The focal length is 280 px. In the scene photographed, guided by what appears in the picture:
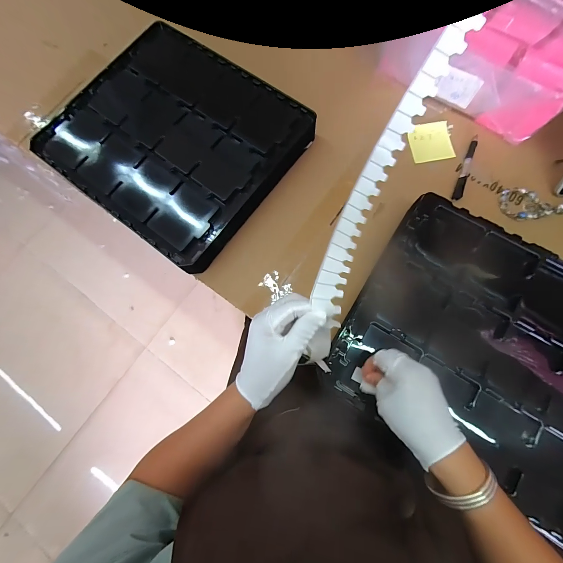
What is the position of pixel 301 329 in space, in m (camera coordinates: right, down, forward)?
(0.021, 0.049, 0.281)

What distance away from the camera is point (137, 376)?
120.9cm

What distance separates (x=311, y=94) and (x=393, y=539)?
0.733 metres

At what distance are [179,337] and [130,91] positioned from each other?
94.2cm

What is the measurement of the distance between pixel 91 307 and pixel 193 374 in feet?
1.934

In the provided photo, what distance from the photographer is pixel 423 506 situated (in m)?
0.257

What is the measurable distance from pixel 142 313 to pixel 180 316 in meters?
0.212

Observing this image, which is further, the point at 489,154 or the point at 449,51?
the point at 489,154

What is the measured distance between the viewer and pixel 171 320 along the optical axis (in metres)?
1.191

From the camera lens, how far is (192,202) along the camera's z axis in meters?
0.444

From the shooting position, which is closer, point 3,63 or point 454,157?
point 454,157

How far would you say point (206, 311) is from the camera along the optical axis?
3.981 feet

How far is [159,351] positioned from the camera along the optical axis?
3.978ft

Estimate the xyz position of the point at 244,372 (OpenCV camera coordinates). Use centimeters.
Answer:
(-3.9, 9.7, 29.4)

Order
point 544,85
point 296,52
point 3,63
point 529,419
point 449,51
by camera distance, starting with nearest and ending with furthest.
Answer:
point 449,51 → point 529,419 → point 544,85 → point 296,52 → point 3,63

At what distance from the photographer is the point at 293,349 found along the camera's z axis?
279 millimetres

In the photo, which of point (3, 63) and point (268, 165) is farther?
point (3, 63)

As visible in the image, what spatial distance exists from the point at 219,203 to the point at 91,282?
52.64 inches

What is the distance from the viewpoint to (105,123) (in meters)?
0.479

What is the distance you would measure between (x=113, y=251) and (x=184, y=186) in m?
1.282

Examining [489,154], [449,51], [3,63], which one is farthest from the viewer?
[3,63]

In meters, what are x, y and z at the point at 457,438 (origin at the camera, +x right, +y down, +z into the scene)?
(0.181, 0.162, 0.285)

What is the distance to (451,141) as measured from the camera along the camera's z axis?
0.510 meters
